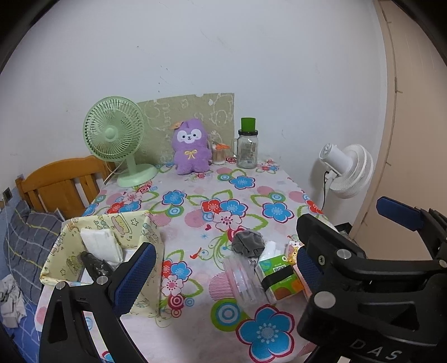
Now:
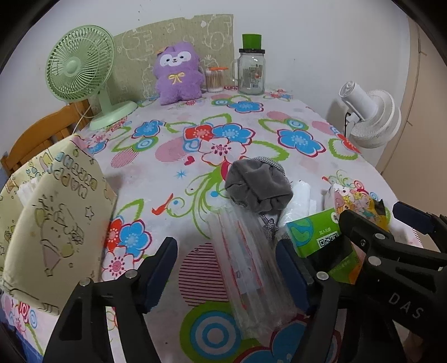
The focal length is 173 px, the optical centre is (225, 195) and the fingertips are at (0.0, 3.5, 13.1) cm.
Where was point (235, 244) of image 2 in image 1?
[236, 272]
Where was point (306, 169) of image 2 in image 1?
[278, 231]
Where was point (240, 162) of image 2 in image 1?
[239, 233]
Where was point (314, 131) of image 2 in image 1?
[289, 201]
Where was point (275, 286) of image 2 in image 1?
[255, 289]
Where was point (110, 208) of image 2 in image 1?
[162, 254]
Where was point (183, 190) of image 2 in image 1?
[207, 245]
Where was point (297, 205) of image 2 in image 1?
[267, 253]
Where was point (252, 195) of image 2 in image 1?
[245, 248]
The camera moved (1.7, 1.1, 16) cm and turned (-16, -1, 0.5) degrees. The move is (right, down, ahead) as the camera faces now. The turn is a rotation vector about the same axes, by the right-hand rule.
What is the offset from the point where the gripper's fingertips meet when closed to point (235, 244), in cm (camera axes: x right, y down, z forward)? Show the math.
Match in image 1: (236, 272)
Lens distortion: too large to triangulate
Estimated depth: about 13.5 cm
Right of the camera: about 0.8 cm
Down from the camera: about 4.0 cm
From the fingertips = (right, down, depth) - fingertips = (0.8, 4.0, 13.5) - (0.0, 3.5, 13.1) = (0.8, 0.5, 0.4) cm
Is that point where the fingertips would close? yes
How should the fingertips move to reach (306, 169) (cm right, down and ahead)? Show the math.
Match in image 1: (278, 231)
Lens distortion: too large to triangulate
Estimated depth: about 20.2 cm
Right of the camera: about 10.5 cm
Down from the camera: about -3.3 cm
From the fingertips = (right, down, depth) - fingertips = (10.5, -3.3, 20.2) - (0.0, 3.5, 13.1) = (10.5, -6.8, 7.1) cm
Is that point where the fingertips would close? no
